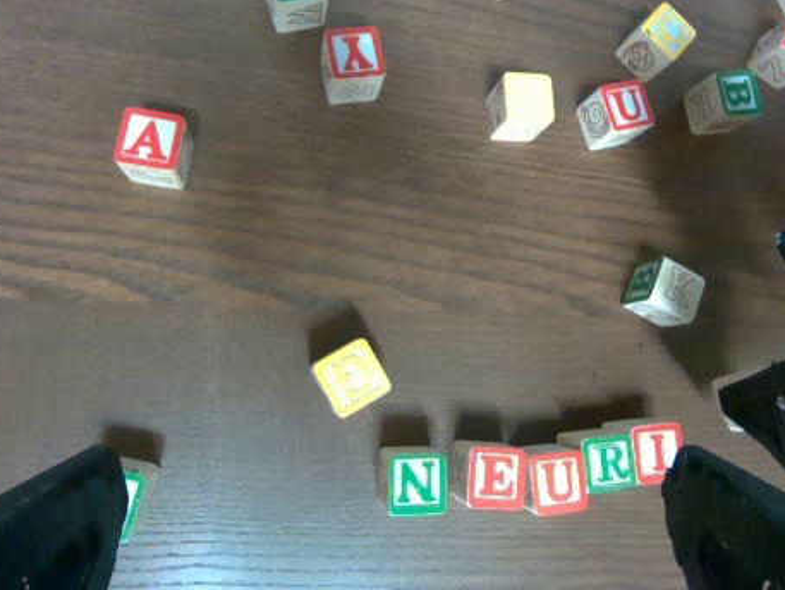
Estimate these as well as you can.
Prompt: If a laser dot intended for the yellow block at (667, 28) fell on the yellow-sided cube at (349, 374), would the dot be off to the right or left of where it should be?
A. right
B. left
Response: B

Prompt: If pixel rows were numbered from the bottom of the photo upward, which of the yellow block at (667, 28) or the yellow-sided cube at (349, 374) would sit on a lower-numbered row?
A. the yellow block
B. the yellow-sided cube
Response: B

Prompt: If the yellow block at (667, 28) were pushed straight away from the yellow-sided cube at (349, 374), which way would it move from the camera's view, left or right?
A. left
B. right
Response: B

